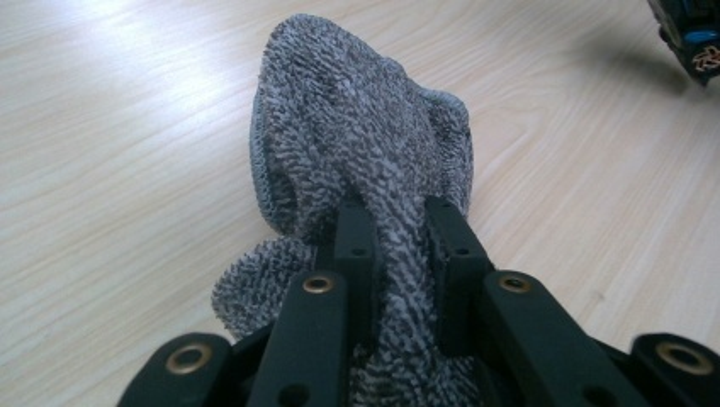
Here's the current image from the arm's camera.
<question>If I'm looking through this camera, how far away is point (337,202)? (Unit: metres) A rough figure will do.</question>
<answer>about 0.10 m</answer>
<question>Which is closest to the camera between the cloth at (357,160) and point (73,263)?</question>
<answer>the cloth at (357,160)</answer>
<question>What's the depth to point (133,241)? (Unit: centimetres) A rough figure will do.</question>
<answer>about 16 cm</answer>
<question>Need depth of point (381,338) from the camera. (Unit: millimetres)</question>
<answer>about 79 mm</answer>
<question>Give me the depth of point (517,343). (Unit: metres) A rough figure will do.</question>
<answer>about 0.06 m</answer>
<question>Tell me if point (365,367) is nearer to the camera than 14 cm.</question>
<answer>yep</answer>
